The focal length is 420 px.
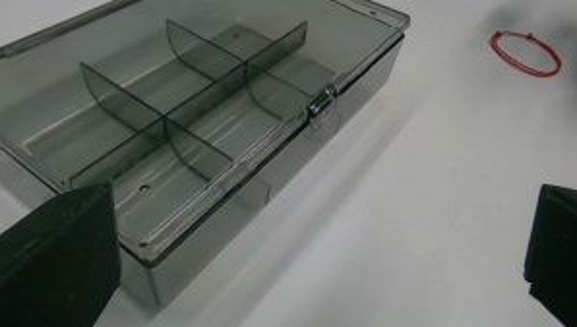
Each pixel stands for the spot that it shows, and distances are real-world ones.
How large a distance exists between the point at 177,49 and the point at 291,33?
70mm

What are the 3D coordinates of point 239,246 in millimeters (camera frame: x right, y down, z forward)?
(-22, 37, 185)

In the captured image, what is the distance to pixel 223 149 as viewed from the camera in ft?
0.722

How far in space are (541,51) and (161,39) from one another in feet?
0.928

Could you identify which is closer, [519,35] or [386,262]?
[386,262]

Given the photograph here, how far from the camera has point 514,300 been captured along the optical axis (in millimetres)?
182

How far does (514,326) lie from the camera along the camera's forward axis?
17.5 cm

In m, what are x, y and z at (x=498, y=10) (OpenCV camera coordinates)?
(0.181, -0.132, 0.364)

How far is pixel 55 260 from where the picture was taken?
0.216ft

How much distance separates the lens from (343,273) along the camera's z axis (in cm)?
18.2

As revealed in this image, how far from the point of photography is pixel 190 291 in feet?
0.555

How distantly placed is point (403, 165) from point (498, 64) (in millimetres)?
141

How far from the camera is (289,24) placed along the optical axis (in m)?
0.273

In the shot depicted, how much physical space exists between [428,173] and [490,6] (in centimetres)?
22.3

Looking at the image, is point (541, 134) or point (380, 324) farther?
point (541, 134)

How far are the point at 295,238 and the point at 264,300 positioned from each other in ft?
0.107

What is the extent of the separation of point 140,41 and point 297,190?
0.124 metres

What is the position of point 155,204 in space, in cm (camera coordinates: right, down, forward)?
(-6.1, 1.9, 19.4)

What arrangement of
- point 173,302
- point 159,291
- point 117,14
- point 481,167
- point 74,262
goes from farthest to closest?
point 481,167 → point 117,14 → point 173,302 → point 159,291 → point 74,262

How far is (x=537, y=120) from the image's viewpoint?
0.270m

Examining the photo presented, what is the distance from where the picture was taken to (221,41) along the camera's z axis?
286 millimetres

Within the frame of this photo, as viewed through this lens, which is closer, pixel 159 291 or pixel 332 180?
pixel 159 291

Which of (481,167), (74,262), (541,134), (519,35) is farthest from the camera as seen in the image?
(519,35)
